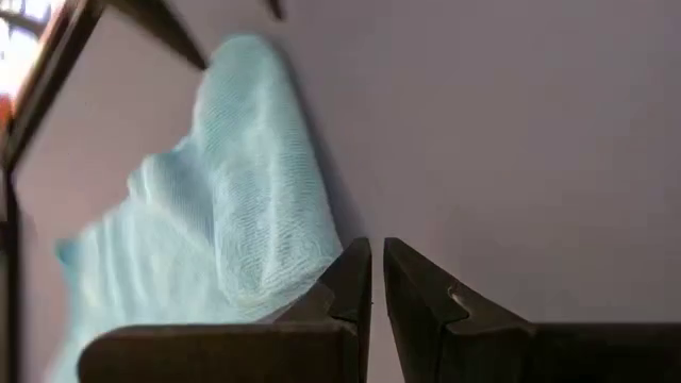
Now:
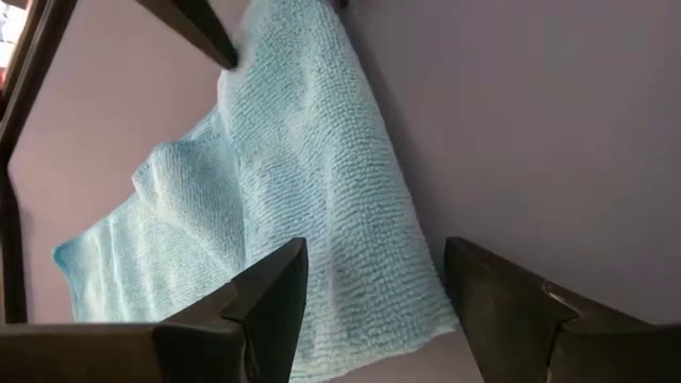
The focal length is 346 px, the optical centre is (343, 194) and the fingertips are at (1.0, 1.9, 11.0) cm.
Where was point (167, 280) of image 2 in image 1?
[153, 267]
